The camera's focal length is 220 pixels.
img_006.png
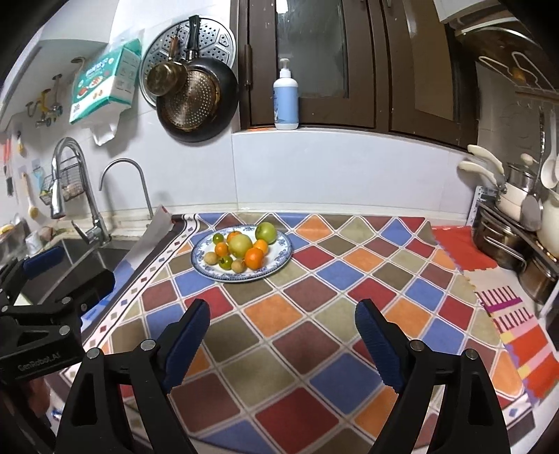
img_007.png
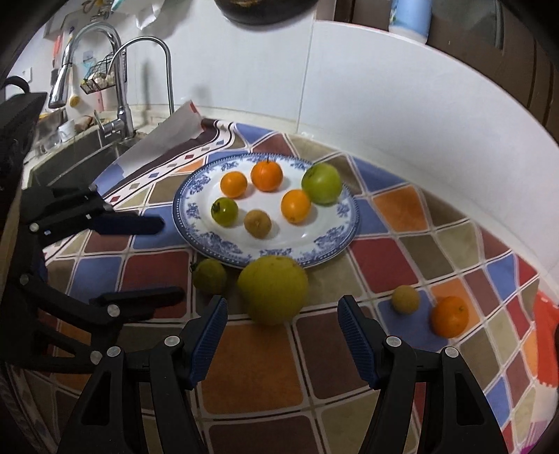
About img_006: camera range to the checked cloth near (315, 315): 0.31 m
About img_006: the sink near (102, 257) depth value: 0.50 m
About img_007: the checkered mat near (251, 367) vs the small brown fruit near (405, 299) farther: The small brown fruit
